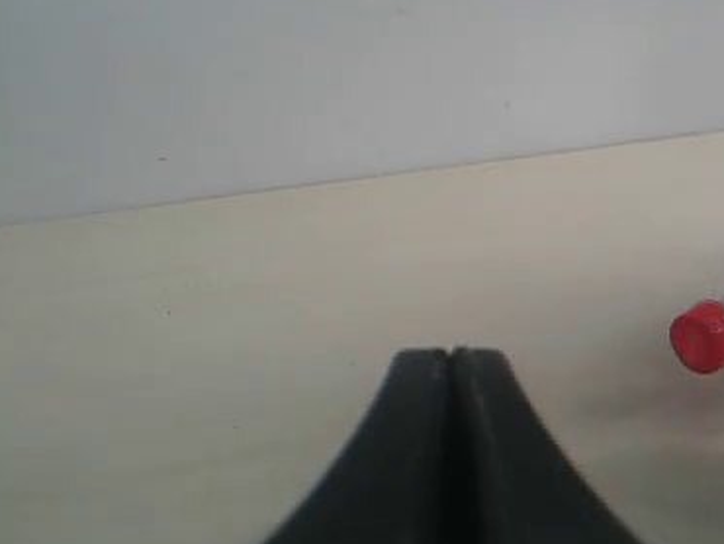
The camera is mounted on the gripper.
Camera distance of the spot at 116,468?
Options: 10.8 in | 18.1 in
18.1 in
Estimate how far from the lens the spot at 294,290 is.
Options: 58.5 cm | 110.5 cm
58.5 cm
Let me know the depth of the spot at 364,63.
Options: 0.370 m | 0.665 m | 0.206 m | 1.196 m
0.665 m
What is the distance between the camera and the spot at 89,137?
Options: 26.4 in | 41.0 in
26.4 in
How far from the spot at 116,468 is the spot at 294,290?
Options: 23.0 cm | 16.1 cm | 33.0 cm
16.1 cm
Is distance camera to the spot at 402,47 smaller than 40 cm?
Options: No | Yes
No
